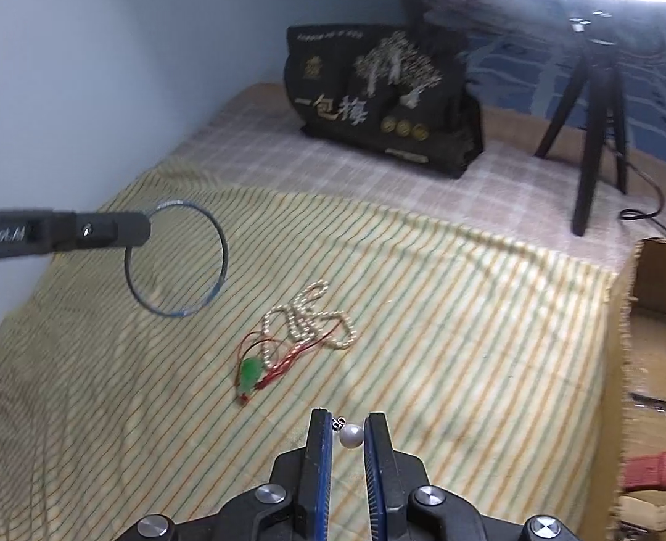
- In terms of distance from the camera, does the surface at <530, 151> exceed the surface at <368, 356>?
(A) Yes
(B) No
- A
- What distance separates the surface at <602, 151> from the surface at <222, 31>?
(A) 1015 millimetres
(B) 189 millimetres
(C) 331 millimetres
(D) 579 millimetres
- D
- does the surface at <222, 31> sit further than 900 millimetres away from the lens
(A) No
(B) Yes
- A
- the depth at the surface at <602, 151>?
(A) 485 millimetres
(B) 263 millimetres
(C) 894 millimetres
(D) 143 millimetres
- B
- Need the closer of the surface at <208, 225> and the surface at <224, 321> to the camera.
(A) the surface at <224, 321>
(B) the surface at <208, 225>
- A
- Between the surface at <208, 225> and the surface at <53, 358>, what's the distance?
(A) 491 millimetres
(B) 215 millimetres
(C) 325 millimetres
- B
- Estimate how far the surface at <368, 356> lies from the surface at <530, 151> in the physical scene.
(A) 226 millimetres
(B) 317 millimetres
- B
